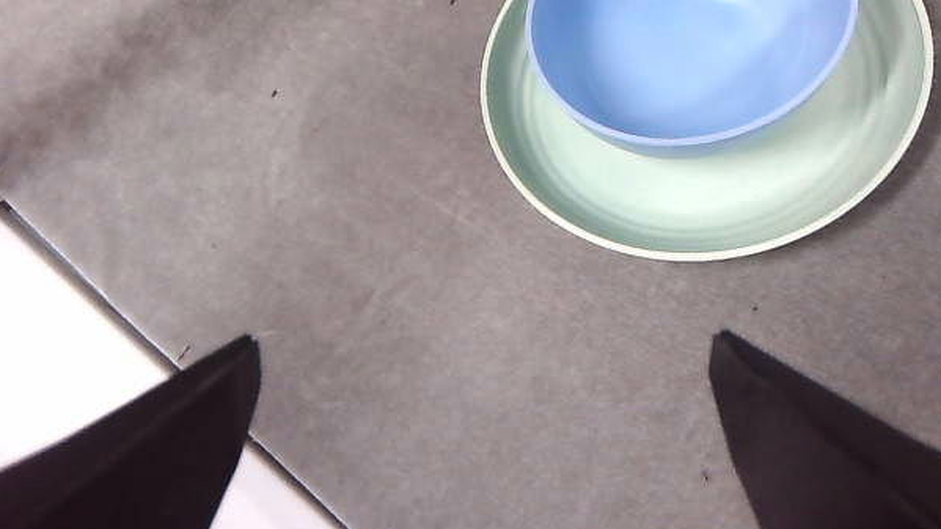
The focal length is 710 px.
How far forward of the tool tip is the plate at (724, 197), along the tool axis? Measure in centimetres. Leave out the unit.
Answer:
19
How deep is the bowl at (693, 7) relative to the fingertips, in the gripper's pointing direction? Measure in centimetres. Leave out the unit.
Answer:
27
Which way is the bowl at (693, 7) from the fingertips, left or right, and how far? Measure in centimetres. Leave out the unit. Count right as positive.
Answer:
+11
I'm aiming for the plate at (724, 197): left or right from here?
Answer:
right
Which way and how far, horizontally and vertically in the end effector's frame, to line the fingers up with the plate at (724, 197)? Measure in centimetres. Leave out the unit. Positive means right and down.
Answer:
[+11, +5]
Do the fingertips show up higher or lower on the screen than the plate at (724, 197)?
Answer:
lower
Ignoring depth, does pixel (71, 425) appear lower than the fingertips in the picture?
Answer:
yes
